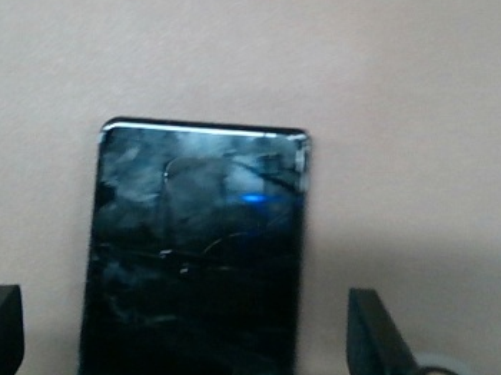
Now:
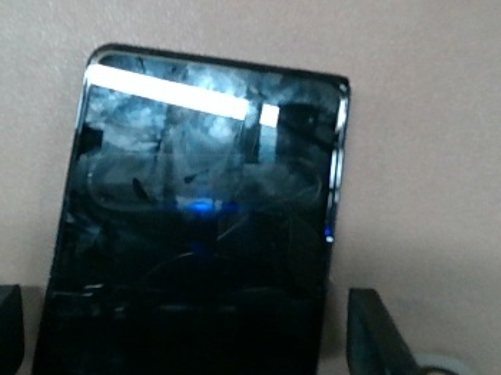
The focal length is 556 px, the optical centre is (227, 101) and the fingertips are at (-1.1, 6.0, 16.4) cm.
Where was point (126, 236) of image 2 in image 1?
[139, 269]
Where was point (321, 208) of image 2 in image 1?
[291, 236]
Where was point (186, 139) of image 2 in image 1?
[180, 190]
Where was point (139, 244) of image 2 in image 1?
[149, 274]
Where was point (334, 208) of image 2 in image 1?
[302, 234]
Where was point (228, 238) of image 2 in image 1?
[217, 264]
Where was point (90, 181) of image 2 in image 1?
[109, 227]
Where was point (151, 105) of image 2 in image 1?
[151, 164]
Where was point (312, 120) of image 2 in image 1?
[279, 167]
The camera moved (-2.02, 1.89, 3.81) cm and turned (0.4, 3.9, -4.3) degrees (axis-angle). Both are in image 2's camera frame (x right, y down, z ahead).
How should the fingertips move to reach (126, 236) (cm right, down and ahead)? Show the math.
Match in image 1: (139, 269)
Lens distortion: small
Corrected for the turn = (139, 269) rotated by (-0.4, -3.9, 4.3) degrees = (87, 267)
Parallax in x = 87 − 126 = -39 px
Pixels from centre = 87 − 227 = -140 px
Depth = (focal length × move right − pixels from centre × move ahead) / parallax = (556 × (-2.02) − (-140) × 3.81) / (-39) = (-1123.12 − (-533.4)) / (-39) = -589.72 / (-39) = 15.1 cm
Right of the camera = (x − centre x) × depth / focal length = (126 − 227) × 15.1 / 556 = -2.7 cm
Down from the camera = (y − centre y) × depth / focal length = (236 − 101) × 15.1 / 556 = 3.7 cm
Offset = (right, down, depth) − fingertips = (-2.7, 3.7, 15.1) − (-1.1, 6.0, 16.4) = (-1.6, -2.3, -1.3) cm
If I closed now, would that point be between the fingertips? no
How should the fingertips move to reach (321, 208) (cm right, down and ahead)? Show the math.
Match in image 1: (291, 236)
Lens distortion: small
Corrected for the turn = (291, 236) rotated by (-0.4, -3.9, 4.3) degrees = (243, 242)
Parallax in x = 243 − 321 = -78 px
Pixels from centre = 243 − 227 = 16 px
Depth = (focal length × move right − pixels from centre × move ahead) / parallax = (556 × (-2.02) − 16 × 3.81) / (-78) = (-1123.12 − 60.96) / (-78) = -1184.08 / (-78) = 15.2 cm
Right of the camera = (x − centre x) × depth / focal length = (321 − 227) × 15.2 / 556 = 2.6 cm
Down from the camera = (y − centre y) × depth / focal length = (208 − 101) × 15.2 / 556 = 2.9 cm
Offset = (right, down, depth) − fingertips = (2.6, 2.9, 15.2) − (-1.1, 6.0, 16.4) = (3.7, -3.1, -1.2) cm
If I closed now, would that point be between the fingertips? no
